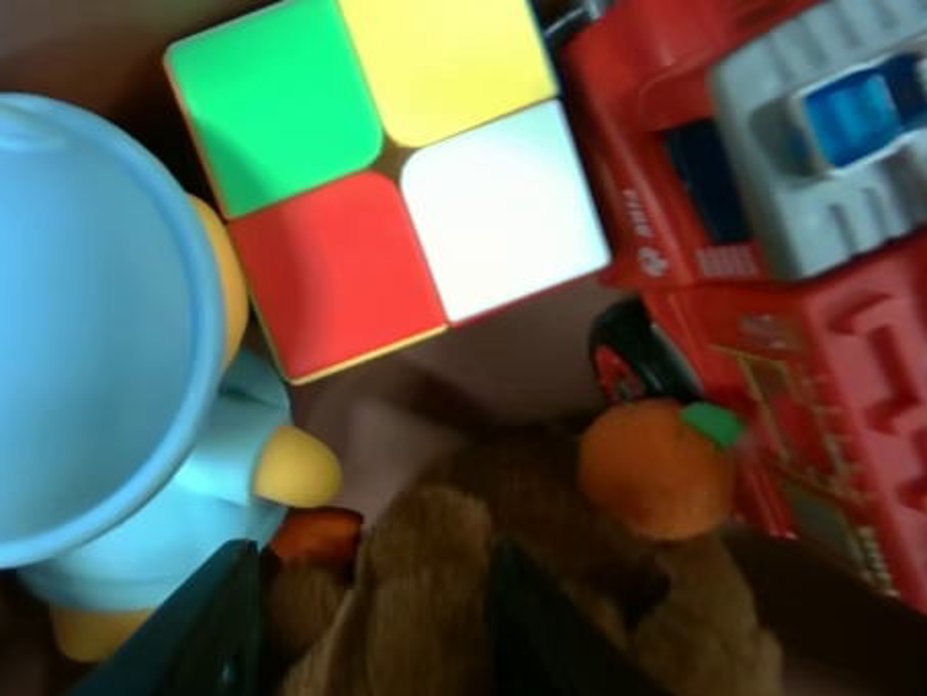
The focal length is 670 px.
How far does the brown plush toy located at (379, 635) sit to either side of the jaws? Reply in plain English.
=> From here, 0.001 meters right.
How far does the red toy truck located at (801, 99) sit to either side of the jaws? Reply in plain English.
=> From here, 0.048 meters right.
how far do my fingers have to go to hit the multicoloured two-by-two puzzle cube located at (373, 111), each way
Reply in plain English.
=> 0.000 meters right, 0.060 meters up and 0.024 meters forward.
How far forward, along the gripper's axis, is the red toy truck located at (801, 99) from the tips of the jaws? Reply in plain English.
=> About 0.006 meters, forward only.
depth of the brown plush toy located at (379, 635)
Reply in plain English.
=> It's 0.082 meters away.
